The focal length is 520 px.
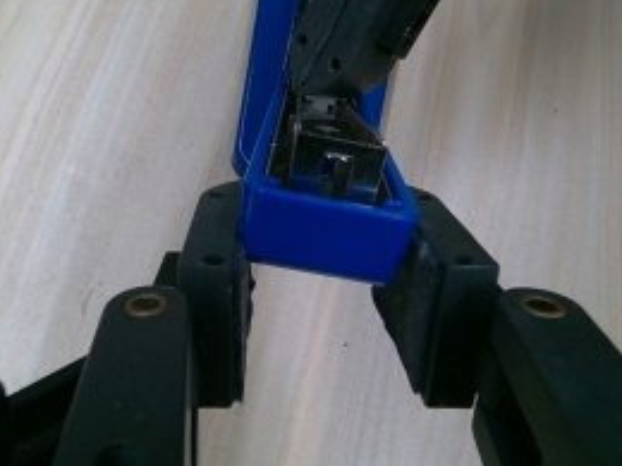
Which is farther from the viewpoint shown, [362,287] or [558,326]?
[362,287]

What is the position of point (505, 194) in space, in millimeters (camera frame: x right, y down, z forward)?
(72, -14, 196)

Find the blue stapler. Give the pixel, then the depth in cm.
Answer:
(324,221), 7.9 cm

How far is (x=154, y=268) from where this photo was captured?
0.565 feet

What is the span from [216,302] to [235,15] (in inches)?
6.57

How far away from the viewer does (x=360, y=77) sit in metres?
0.13

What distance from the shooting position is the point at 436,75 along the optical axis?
20.9 centimetres

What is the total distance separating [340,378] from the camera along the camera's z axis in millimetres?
168

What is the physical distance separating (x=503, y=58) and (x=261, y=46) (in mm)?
100

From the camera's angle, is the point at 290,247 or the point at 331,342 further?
the point at 331,342

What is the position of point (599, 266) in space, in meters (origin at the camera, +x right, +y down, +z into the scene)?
(0.103, 0.012, 0.192)

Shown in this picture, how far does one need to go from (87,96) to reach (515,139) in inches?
6.45

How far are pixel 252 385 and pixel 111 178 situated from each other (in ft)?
0.29

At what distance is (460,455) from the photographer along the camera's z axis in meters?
0.17

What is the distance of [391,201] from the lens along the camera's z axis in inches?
3.18

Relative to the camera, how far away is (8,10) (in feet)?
0.65

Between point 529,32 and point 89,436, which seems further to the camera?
point 529,32

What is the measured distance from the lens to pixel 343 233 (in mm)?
79
